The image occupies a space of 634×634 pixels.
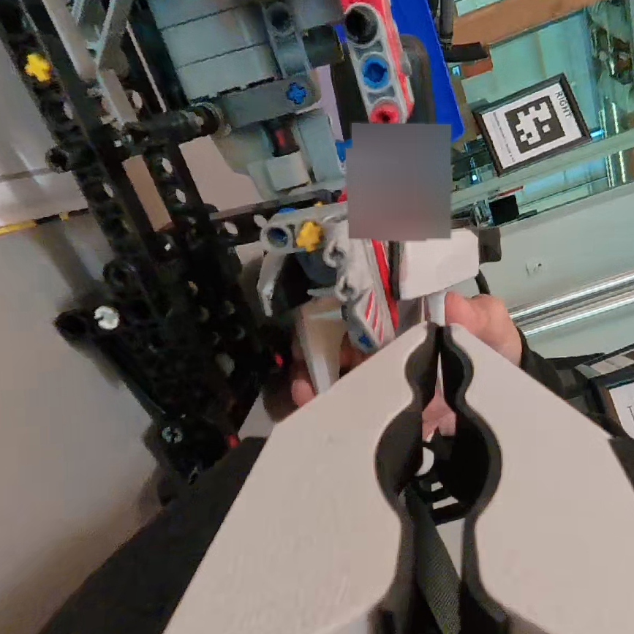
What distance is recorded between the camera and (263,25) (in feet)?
0.469

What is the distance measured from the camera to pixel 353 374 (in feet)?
0.375

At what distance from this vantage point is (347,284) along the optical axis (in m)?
0.144

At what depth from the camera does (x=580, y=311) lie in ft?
12.492

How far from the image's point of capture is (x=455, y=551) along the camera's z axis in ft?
1.669

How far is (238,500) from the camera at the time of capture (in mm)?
86

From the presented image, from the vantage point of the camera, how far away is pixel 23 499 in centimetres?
12.3
